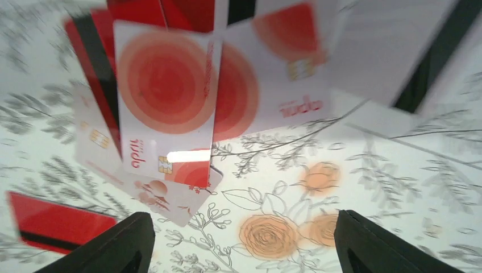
- fingertips to the red card located at column 57, row 227: Left by 0.15 m; down by 0.07 m; forward by 0.06 m
